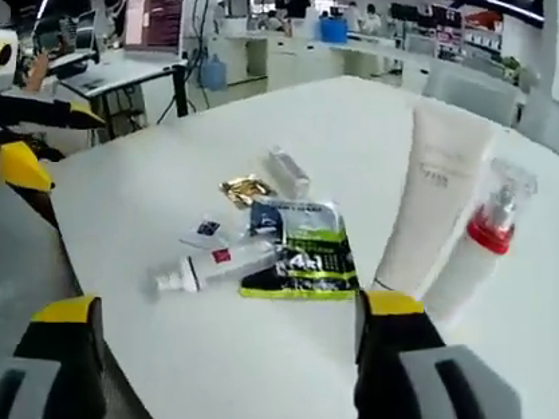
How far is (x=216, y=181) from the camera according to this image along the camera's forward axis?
1.363ft

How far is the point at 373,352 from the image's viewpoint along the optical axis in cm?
7.7

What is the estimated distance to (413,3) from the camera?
372.4 cm

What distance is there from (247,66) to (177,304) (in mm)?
4024

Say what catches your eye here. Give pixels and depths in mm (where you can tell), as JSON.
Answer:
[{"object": "tall white tube", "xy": [432, 197], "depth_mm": 178}, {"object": "slim white tube", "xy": [211, 264], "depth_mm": 250}, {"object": "round white table", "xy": [552, 320]}, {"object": "small pale box", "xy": [287, 173], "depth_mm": 396}, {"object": "small dark square packet", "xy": [208, 230], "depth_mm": 327}, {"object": "red collar", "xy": [483, 240]}]

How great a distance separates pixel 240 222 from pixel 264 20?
13.993 feet

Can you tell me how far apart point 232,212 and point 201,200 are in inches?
2.02

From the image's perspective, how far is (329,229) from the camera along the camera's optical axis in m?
0.34

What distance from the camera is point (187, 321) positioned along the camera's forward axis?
0.23 m

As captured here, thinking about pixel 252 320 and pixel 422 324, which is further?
pixel 252 320

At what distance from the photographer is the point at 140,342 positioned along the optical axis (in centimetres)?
20.6

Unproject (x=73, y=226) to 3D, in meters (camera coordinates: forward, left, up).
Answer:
(0.303, 0.271, -0.032)

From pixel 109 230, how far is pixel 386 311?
0.33 m

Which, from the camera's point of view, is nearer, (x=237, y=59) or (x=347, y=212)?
(x=347, y=212)

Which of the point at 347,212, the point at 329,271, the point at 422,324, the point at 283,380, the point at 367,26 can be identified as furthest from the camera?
the point at 367,26

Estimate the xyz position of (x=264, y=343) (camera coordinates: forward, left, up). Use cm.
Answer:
(22.4, 0.8, -11.6)

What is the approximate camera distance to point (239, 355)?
0.696 feet

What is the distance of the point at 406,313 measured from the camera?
3.40 inches
